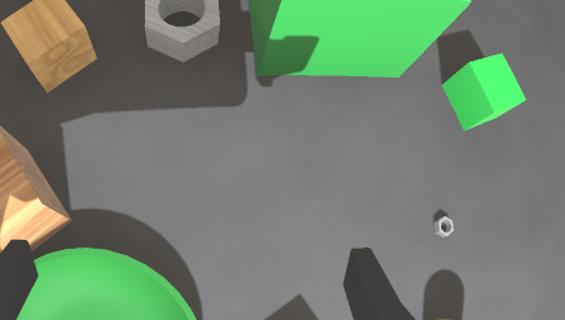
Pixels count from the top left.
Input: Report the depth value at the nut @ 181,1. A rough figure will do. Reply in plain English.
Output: From the look of it, the nut @ 181,1 is 9 inches from the camera.
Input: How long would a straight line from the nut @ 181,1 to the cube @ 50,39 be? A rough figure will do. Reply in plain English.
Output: The vector from the nut @ 181,1 to the cube @ 50,39 has a length of 3 inches.
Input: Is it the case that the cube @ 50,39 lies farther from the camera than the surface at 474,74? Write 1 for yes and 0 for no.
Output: 0
